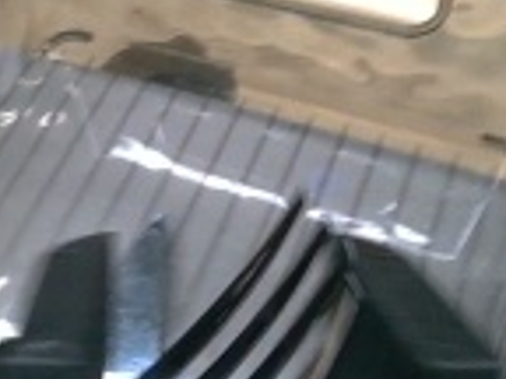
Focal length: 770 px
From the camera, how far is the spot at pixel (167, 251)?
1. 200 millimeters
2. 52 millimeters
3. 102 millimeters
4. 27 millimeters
1. 200 millimeters

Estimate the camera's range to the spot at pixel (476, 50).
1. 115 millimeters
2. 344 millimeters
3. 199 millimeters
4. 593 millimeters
3. 199 millimeters

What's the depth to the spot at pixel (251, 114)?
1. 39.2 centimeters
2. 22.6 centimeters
2. 22.6 centimeters

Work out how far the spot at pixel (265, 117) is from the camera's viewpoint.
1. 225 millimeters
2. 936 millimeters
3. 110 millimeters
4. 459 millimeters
1. 225 millimeters

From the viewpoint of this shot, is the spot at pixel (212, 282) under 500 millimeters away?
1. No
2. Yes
2. Yes

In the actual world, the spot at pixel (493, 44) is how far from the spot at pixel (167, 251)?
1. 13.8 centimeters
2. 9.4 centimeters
2. 9.4 centimeters

